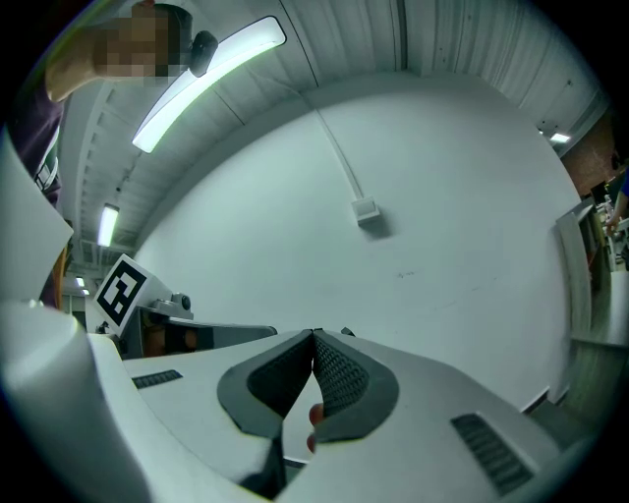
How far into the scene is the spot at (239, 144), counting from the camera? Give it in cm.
93.7 centimetres
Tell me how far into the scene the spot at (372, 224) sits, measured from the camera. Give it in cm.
53.8 centimetres
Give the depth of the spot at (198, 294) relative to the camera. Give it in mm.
790 millimetres
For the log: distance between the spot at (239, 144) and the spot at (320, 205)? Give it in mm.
939 millimetres
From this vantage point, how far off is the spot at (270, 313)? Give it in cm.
60.6 centimetres
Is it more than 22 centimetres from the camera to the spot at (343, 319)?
yes
